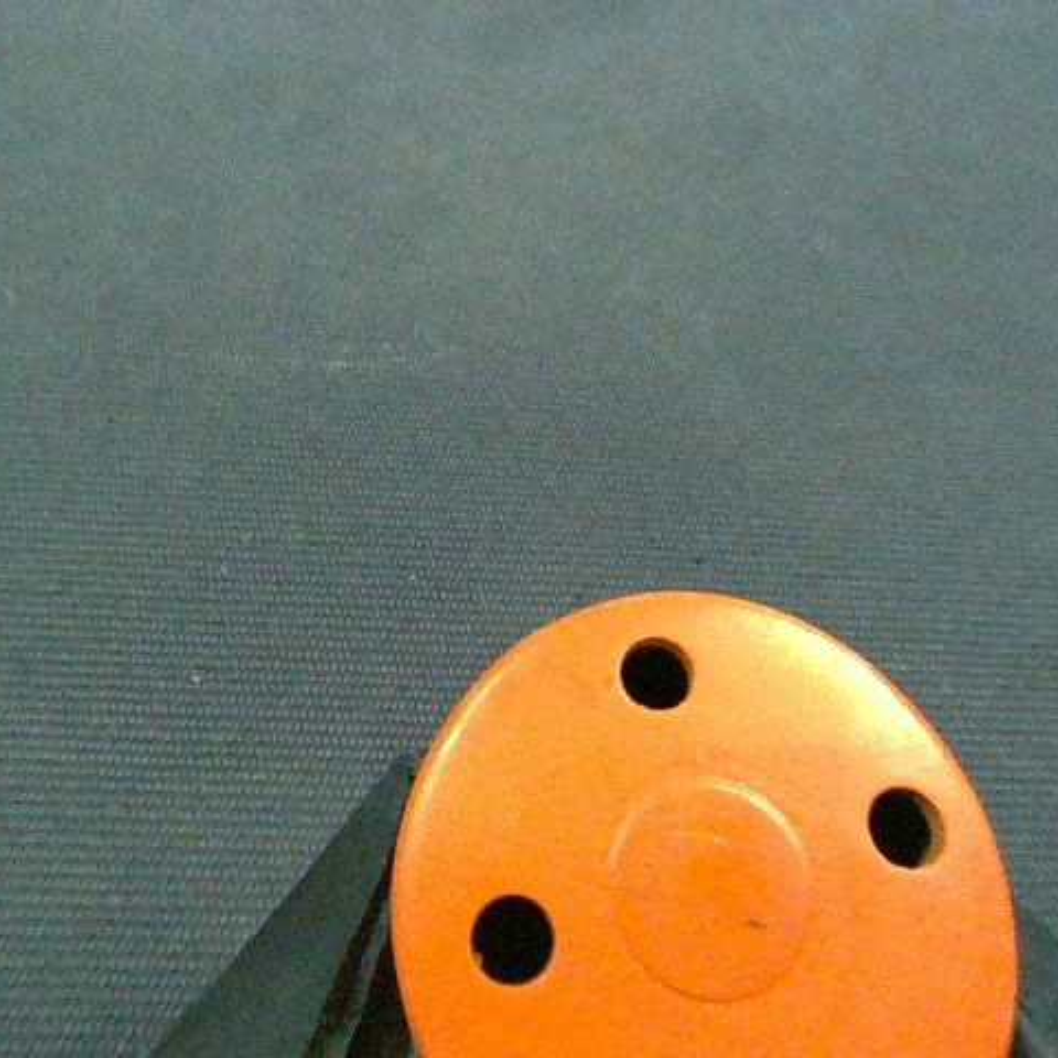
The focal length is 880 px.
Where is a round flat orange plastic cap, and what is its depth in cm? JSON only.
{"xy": [706, 847], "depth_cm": 6.6}
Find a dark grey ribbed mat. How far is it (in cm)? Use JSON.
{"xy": [347, 329], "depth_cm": 22.2}
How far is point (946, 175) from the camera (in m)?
0.286
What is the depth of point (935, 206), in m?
0.276
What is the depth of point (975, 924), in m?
0.065
